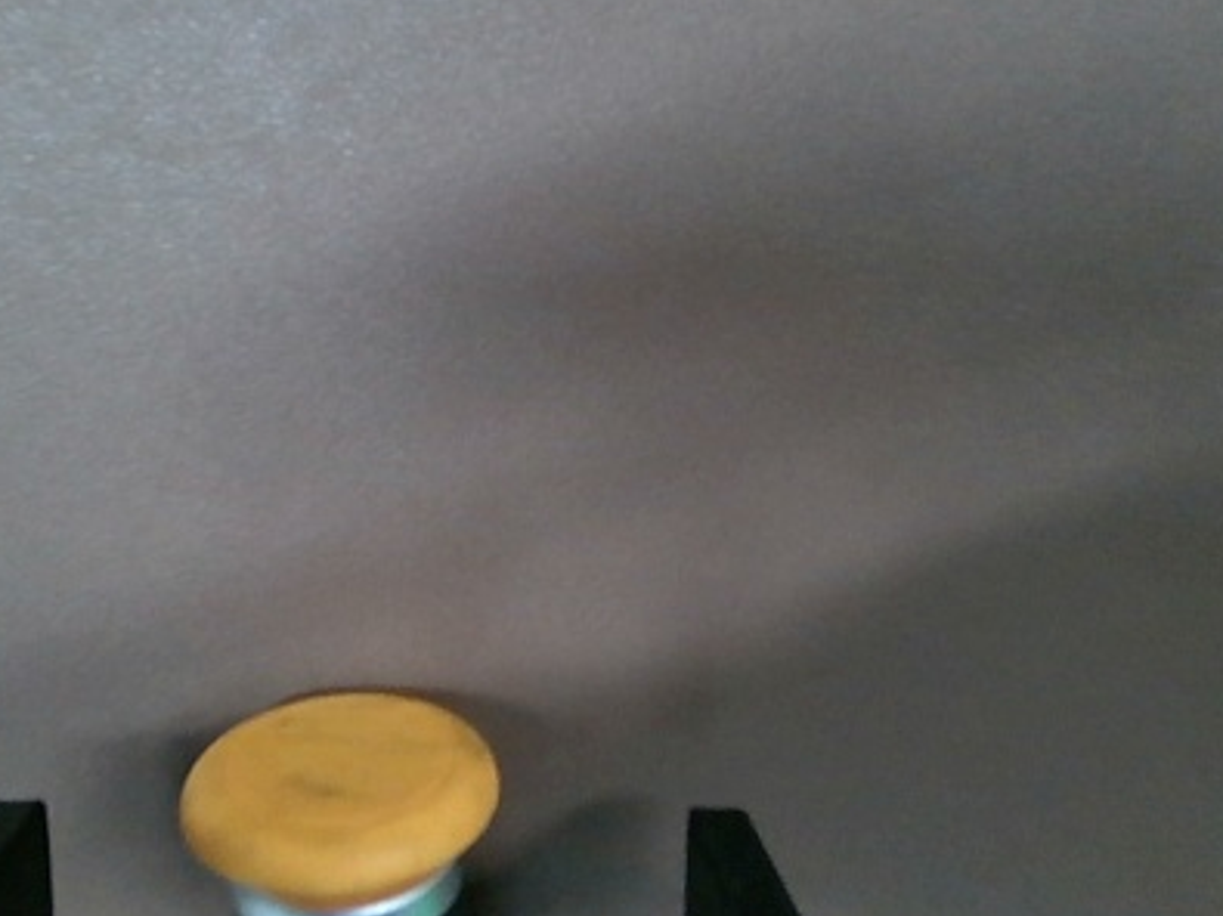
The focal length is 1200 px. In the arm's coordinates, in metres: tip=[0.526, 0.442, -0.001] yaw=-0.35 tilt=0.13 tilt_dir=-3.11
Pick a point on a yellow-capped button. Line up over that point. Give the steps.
Yellow-capped button: pixel (345, 815)
Where the gripper would land: (381, 849)
Error right in the picture ≈ 0.000 m
Error up in the picture ≈ 0.016 m
Picture right, in the arm's axes = (cos(yaw), sin(yaw)) = (cos(-0.35), sin(-0.35)) = (0.939, -0.343)
Picture up, in the arm's axes = (-sin(yaw), cos(yaw)) = (0.343, 0.939)
Move = error right * picture right + error up * picture up = 0.000 * (0.939, -0.343) + 0.016 * (0.343, 0.939) = (0.005, 0.015) m
Goal = tip + move = (0.526, 0.442) + (0.005, 0.015) = (0.531, 0.457) m
Distance to move = sqrt(0.005^2 + 0.015^2) = 0.016 m
Lined up already (within 0.02 m)? 0.016 < 0.02, so yes
